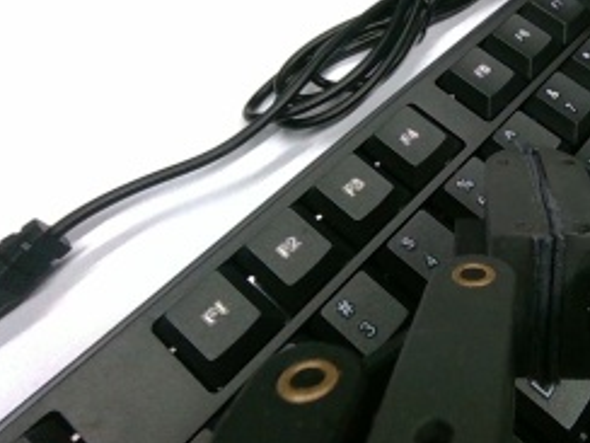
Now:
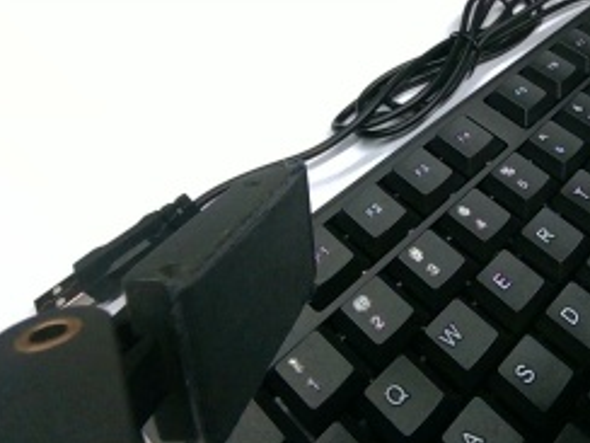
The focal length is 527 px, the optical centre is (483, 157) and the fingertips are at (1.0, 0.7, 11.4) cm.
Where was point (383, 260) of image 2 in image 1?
[298, 318]
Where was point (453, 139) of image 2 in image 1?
[394, 141]
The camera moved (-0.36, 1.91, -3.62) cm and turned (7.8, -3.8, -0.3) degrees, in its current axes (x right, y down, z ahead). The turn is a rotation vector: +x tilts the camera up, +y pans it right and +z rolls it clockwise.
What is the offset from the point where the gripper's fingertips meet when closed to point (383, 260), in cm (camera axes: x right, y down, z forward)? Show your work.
Same point in image 1: (298, 318)
Lens distortion: small
Without the rotation = (298, 318) rotated by (-7.8, 3.8, 0.3) degrees = (327, 395)
Shift in y = 395 − 260 = 135 px
Pixels from centre = 395 − 157 = 238 px
Depth = (focal length × move down − pixels from centre × move ahead) / shift = (527 × 1.91 − 238 × (-3.62)) / 135 = (1006.57 − (-861.56)) / 135 = 1868.13 / 135 = 13.8 cm
Right of the camera = (x − centre x) × depth / focal length = (383 − 483) × 13.8 / 527 = -2.6 cm
Down from the camera = (y − centre y) × depth / focal length = (260 − 157) × 13.8 / 527 = 2.7 cm
Offset = (right, down, depth) − fingertips = (-2.6, 2.7, 13.8) − (1.0, 0.7, 11.4) = (-3.6, 2.0, 2.4) cm
Would the fingertips close on that exact spot? no
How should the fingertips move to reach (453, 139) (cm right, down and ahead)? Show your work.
Same point in image 1: (394, 141)
Lens distortion: small
Without the rotation = (394, 141) rotated by (-7.8, 3.8, 0.3) degrees = (429, 212)
Shift in y = 212 − 139 = 73 px
Pixels from centre = 212 − 157 = 55 px
Depth = (focal length × move down − pixels from centre × move ahead) / shift = (527 × 1.91 − 55 × (-3.62)) / 73 = (1006.57 − (-199.1)) / 73 = 1205.67 / 73 = 16.5 cm
Right of the camera = (x − centre x) × depth / focal length = (453 − 483) × 16.5 / 527 = -0.9 cm
Down from the camera = (y − centre y) × depth / focal length = (139 − 157) × 16.5 / 527 = -0.6 cm
Offset = (right, down, depth) − fingertips = (-0.9, -0.6, 16.5) − (1.0, 0.7, 11.4) = (-1.9, -1.3, 5.1) cm
Would the fingertips close on that exact spot? no
